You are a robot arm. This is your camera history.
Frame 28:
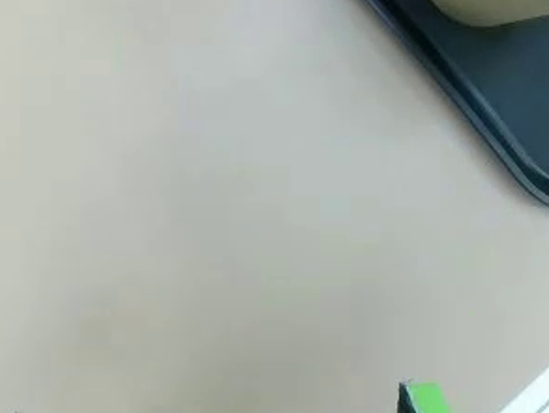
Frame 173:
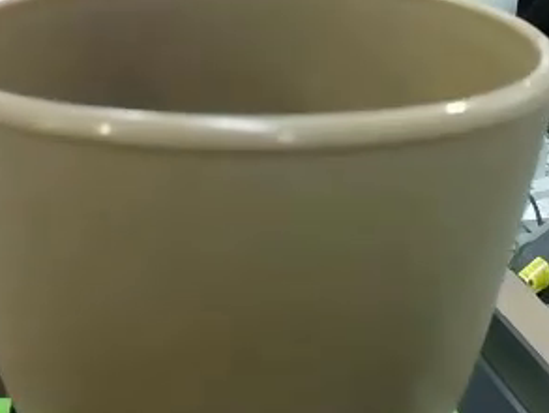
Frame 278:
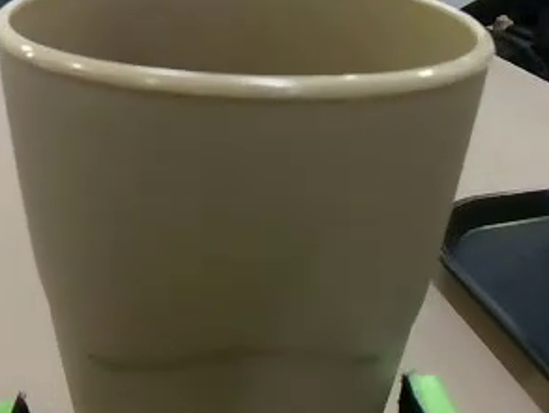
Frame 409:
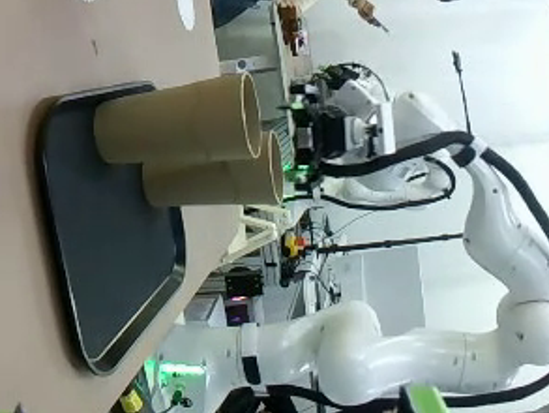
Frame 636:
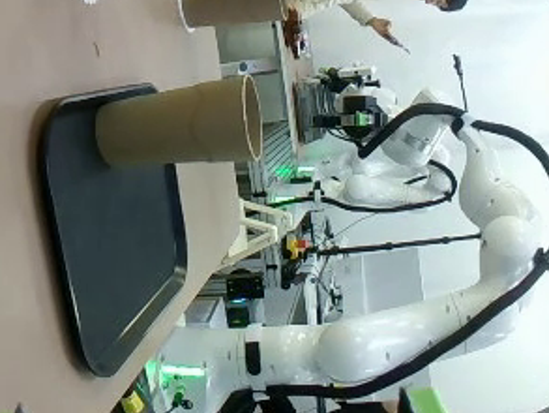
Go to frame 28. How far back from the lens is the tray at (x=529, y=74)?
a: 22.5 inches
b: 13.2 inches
b
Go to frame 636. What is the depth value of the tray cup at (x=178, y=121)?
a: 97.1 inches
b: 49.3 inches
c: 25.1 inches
c
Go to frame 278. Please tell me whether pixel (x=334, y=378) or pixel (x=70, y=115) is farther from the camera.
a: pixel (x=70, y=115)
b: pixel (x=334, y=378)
b
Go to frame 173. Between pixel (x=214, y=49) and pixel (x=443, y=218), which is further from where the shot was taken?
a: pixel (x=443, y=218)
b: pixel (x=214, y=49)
b
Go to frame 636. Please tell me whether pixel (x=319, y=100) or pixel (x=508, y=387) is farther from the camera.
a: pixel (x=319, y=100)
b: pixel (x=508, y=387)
b
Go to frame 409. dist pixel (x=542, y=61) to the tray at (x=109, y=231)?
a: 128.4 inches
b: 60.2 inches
a
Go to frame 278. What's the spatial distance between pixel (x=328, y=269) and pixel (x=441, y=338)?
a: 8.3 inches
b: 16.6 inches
a
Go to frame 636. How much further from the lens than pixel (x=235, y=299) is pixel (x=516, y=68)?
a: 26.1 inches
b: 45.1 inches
a
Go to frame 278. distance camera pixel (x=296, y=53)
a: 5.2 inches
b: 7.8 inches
a
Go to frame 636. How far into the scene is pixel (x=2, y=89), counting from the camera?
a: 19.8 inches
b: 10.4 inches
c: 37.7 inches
a
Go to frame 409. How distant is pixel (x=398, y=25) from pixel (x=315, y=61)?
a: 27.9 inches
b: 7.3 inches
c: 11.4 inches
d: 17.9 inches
d
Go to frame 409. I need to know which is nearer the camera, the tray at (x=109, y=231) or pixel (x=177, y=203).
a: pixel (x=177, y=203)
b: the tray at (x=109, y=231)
b
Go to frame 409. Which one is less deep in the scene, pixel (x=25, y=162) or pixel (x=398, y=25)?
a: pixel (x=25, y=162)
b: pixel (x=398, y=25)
a
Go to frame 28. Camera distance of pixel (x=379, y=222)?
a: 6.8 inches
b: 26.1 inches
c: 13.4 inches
c
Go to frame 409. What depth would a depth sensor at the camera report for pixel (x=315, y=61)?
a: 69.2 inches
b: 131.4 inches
b
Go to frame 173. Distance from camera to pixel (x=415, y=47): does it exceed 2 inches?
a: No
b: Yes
b
